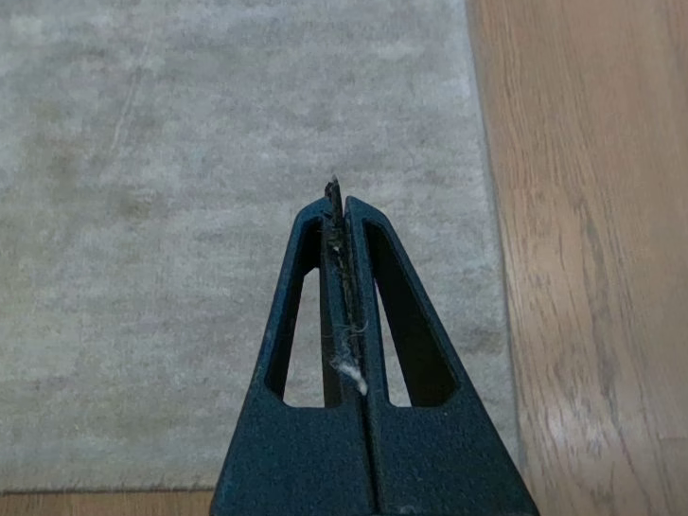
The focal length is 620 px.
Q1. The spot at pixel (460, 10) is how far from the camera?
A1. 866 millimetres

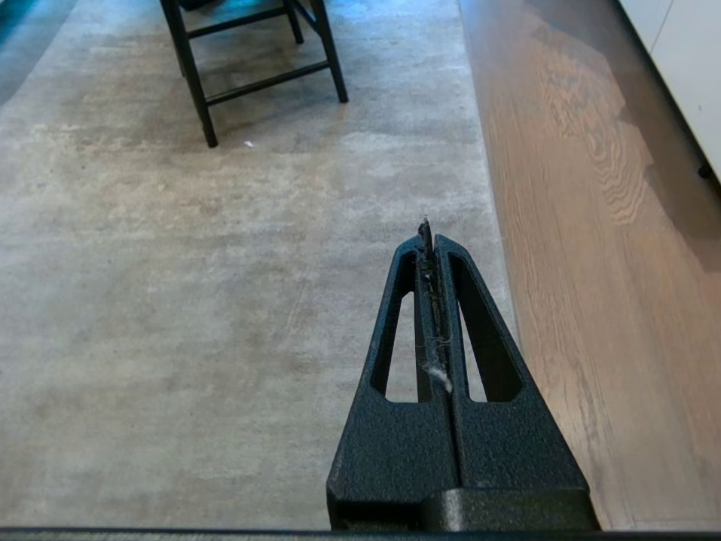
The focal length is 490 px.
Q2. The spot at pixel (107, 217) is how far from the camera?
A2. 1284 millimetres

